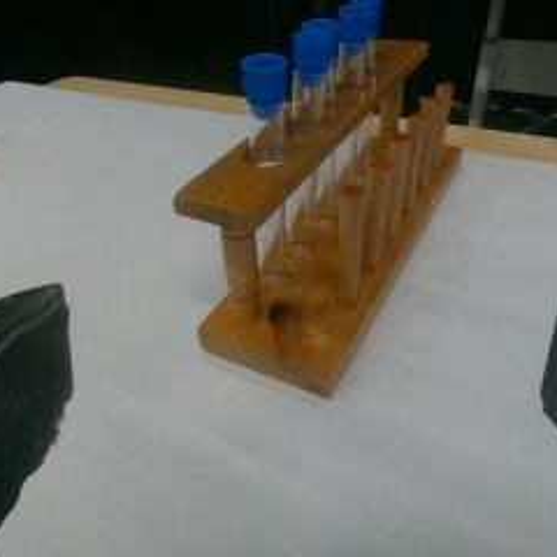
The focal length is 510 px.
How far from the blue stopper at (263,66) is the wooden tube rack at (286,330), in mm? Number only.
111
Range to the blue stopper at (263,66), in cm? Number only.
19.1
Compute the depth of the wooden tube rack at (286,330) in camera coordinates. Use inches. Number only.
9.0
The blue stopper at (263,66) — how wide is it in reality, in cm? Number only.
1.5
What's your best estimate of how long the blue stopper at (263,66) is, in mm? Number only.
23
